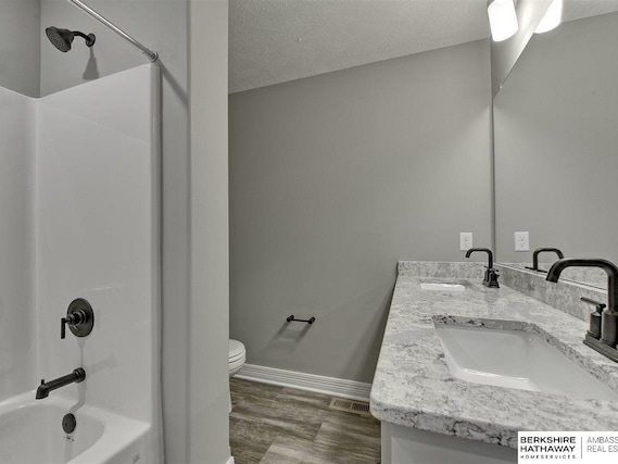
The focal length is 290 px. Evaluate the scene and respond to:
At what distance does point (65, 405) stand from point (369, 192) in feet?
6.69

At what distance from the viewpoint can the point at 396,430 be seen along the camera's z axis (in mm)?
491

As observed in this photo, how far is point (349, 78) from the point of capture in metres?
2.26

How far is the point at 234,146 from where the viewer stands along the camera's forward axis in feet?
8.40

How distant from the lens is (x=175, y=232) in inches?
41.2

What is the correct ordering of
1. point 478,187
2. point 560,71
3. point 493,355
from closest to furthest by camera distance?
point 493,355, point 560,71, point 478,187

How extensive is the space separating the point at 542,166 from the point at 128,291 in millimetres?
1771

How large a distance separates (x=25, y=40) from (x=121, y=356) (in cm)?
155

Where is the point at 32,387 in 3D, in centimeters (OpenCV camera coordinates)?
(-123, 69, 123)

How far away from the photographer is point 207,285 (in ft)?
3.68

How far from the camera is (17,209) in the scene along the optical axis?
1215 mm

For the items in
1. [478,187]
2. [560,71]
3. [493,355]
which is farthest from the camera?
[478,187]

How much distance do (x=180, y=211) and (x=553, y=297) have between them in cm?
145

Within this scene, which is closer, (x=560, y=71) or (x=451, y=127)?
(x=560, y=71)

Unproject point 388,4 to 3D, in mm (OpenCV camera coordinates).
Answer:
(445, -1290, 1690)

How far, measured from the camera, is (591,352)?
71cm

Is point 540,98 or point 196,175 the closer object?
point 196,175

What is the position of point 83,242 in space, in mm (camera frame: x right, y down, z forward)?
(-907, 43, 1130)

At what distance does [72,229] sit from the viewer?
1.16 m

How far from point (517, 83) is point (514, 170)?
0.44 meters

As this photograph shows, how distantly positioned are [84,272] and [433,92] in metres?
2.30

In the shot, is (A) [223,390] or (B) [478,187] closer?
(A) [223,390]

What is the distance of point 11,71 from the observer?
4.19ft
